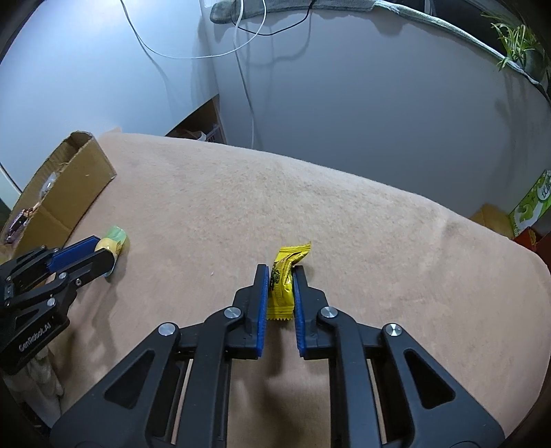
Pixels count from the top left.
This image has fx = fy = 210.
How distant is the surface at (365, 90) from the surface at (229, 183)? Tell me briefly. Roughly 444 mm in a straight line.
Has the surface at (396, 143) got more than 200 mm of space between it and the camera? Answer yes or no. Yes.
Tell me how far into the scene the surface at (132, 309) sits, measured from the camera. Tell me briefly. The surface at (132, 309) sits about 121 mm away.
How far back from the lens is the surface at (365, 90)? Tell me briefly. The depth is 413 mm.
